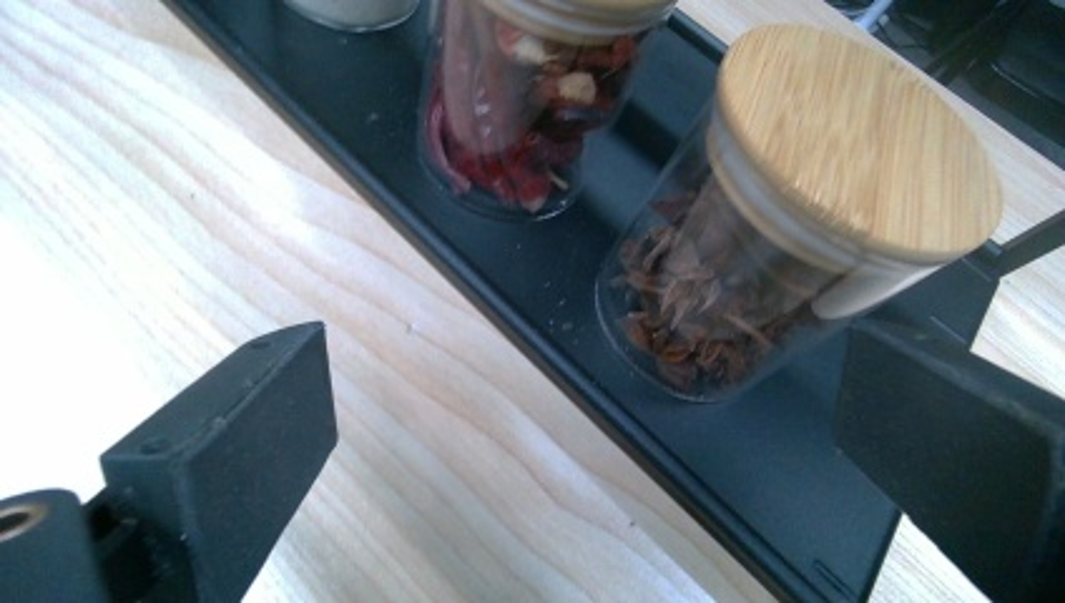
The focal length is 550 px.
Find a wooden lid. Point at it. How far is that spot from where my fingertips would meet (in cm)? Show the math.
Where the fingertips would meet: at (574, 333), depth ≈ 11.2 cm
Wooden lid: at (847, 131), depth ≈ 11.6 cm
Ahead = object depth − fingertip depth = 11.6 − 11.2 = 0.4 cm
Right of the fingertips ≈ 5.9 cm
Down from the fingertips ≈ -4.3 cm
Straight-line distance = √(ahead² + right² + down²) = √(0.4² + 5.9² + (-4.3)²) = 7.3 cm
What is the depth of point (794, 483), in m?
0.169
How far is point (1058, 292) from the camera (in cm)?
27.3
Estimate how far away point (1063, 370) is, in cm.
24.7
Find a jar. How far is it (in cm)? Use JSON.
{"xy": [827, 194], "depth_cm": 10.4}
